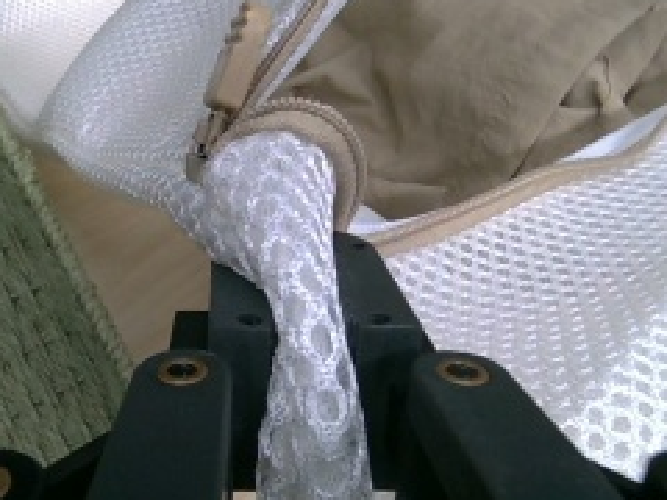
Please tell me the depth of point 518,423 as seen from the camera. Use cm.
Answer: That's 6.8 cm.
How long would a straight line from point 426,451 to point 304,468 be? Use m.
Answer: It comes to 0.017 m.
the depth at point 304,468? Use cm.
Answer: 7.8 cm or so.
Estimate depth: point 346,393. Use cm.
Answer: Somewhere near 8.2 cm.
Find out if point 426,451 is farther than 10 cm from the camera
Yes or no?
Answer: No.
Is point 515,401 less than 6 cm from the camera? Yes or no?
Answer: No.
